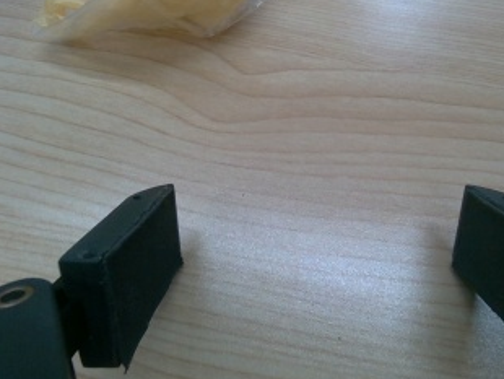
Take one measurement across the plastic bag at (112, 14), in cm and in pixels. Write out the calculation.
True size ≈ 9.4 cm
Edge pixels: (39, 16), (249, 11)
Size in pixels = √((249 − 39)² + (16 − 11)²) = 210 px
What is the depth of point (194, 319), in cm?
9.6
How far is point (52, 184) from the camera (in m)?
0.12
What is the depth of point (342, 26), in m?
0.15
